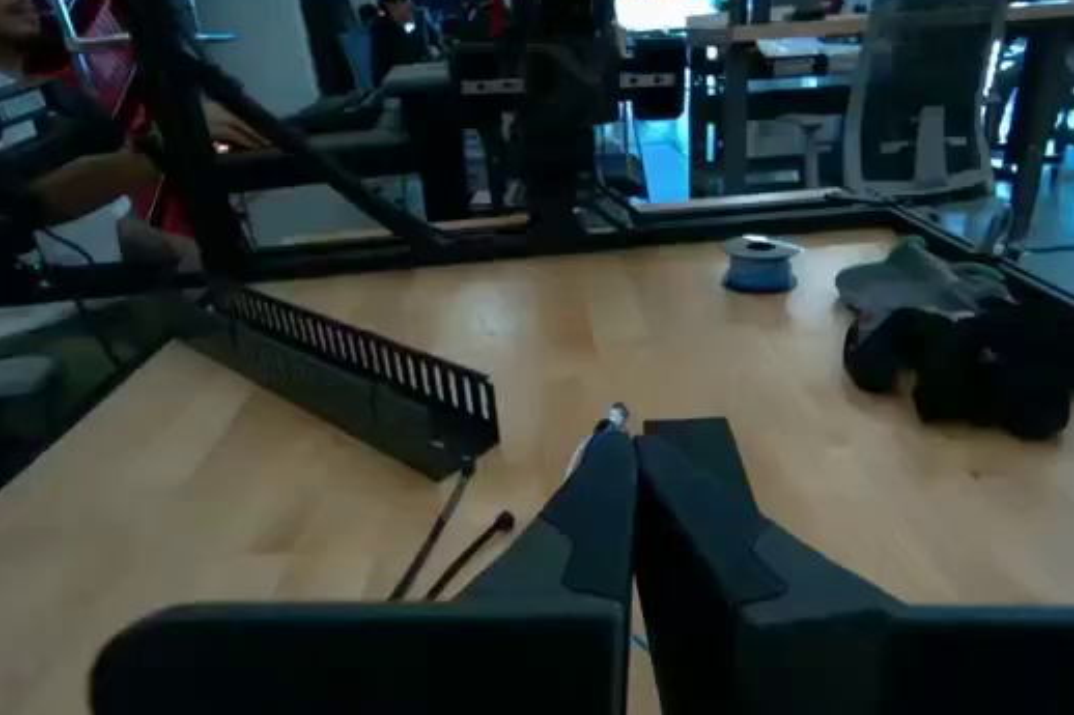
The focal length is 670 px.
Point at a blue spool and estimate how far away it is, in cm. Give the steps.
Location: (759, 274)
Opposite edges: (729, 263), (791, 266)
Size in the image = √((791 - 729)² + (266 - 263)²) = 62 px
Actual size ≈ 5.4 cm
Depth = focal length · actual size / size in the image = 670 · 5.4 / 62 = 58.4 cm
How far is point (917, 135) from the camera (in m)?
2.317
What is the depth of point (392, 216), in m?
0.717
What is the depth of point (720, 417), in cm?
42.7
